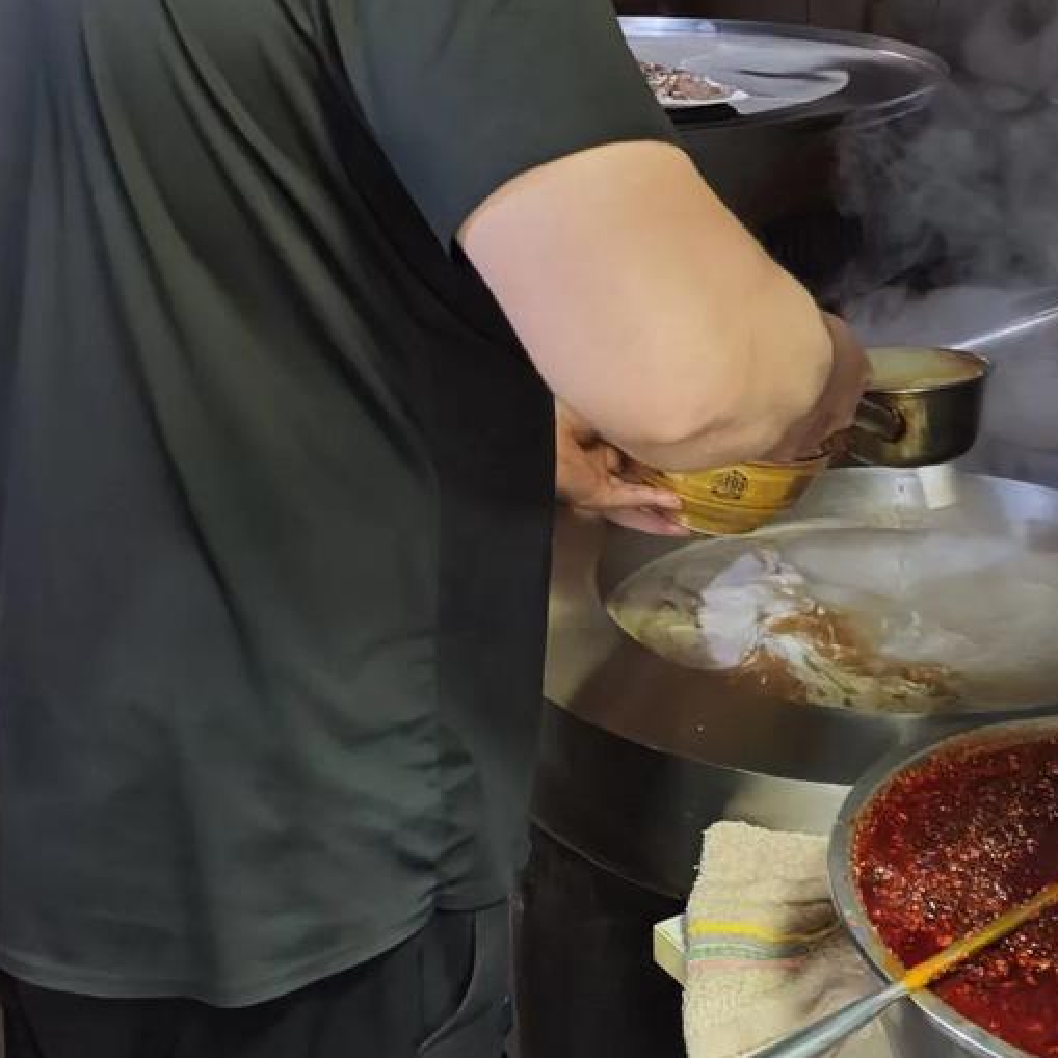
The spot at column 302, row 485 and the striped kitchen towel seen at column 761, row 944 are 41 centimetres apart.
Of the two, the wooden handled ladle seen at column 963, row 948 and the spot at column 302, row 485, the farther is the spot at column 302, row 485.
Measured from the camera, the striped kitchen towel is 132 centimetres away.
Seen from the camera, the spot at column 335, row 46 lies at a depth of 137 centimetres.
The spot at column 645, row 227 appears at a camera distance of 132 centimetres.
The distance from the camera to the spot at column 254, row 491 is 143 centimetres.
